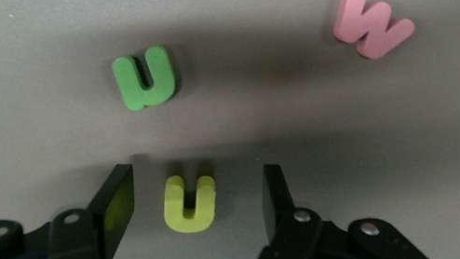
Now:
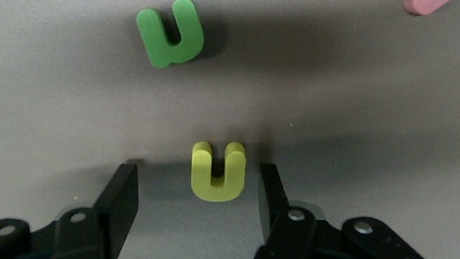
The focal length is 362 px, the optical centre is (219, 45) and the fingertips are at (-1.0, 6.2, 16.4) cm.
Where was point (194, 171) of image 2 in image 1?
[167, 204]
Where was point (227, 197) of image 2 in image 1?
[198, 228]
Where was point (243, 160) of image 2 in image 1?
[213, 193]
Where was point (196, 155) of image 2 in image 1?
[169, 189]
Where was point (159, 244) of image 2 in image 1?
out of view
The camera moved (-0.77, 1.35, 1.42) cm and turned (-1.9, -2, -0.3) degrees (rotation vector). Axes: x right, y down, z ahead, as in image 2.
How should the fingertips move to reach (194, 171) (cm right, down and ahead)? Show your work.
In image 1: (167, 204)
Lens distortion: small
Corrected for the turn = (167, 204) rotated by (1.9, 2, 0.3) degrees = (180, 189)
Parallax in y = 189 - 171 = 18 px
Pixels from centre = 189 - 45 = 144 px
Depth = (focal length · move down - pixels from centre · move ahead) / parallax = (362 · 1.35 - 144 · 1.42) / 18 = (488.7 - 204.48) / 18 = 284.22 / 18 = 15.8 cm
Right of the camera = (x - centre x) · depth / focal length = (194 - 219) · 15.8 / 362 = -1.1 cm
Down from the camera = (y - centre y) · depth / focal length = (171 - 45) · 15.8 / 362 = 5.5 cm
From the fingertips = (right, down, depth) - fingertips = (-1.1, 5.5, 15.8) - (-1.0, 6.2, 16.4) = (-0.1, -0.7, -0.6) cm
Would closing now pinch that exact spot? yes
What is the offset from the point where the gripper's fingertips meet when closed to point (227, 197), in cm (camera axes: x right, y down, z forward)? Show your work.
In image 1: (198, 228)
Lens distortion: small
Corrected for the turn = (198, 228) rotated by (1.9, 2, 0.3) degrees = (210, 213)
Parallax in x = 210 - 227 = -17 px
Pixels from centre = 210 - 219 = -9 px
Depth = (focal length · move right - pixels from centre · move ahead) / parallax = (362 · (-0.77) - (-9) · 1.42) / (-17) = (-278.74 - (-12.78)) / (-17) = -265.96 / (-17) = 15.6 cm
Right of the camera = (x - centre x) · depth / focal length = (227 - 219) · 15.6 / 362 = 0.3 cm
Down from the camera = (y - centre y) · depth / focal length = (197 - 45) · 15.6 / 362 = 6.6 cm
From the fingertips = (right, down, depth) - fingertips = (0.3, 6.6, 15.6) - (-1.0, 6.2, 16.4) = (1.3, 0.4, -0.8) cm
Would closing now pinch that exact spot? yes
